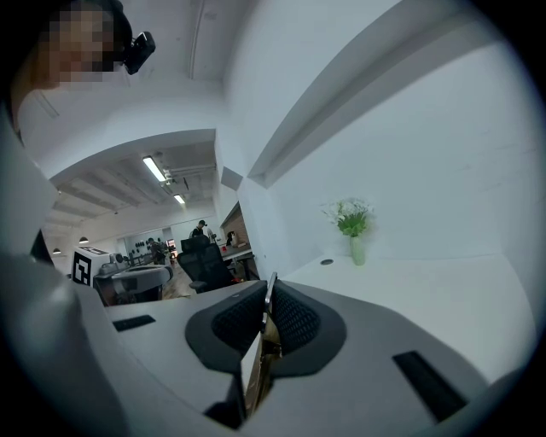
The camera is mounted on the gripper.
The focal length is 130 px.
Question: Taking depth into account, what's the distance between the spot at pixel (232, 236) and the spot at pixel (238, 205)?
[A] 0.6 m
[B] 1.7 m
[C] 1.2 m
[D] 0.8 m
Answer: C

Question: In this photo, does the spot at pixel (232, 236) lie less than 7 m from the point the shot was taken from?
[A] No
[B] Yes
Answer: B

Question: How far away does the spot at pixel (196, 216) sit from the point where this was shot?
[A] 4.9 m
[B] 0.6 m
[C] 1.2 m
[D] 2.4 m
Answer: A

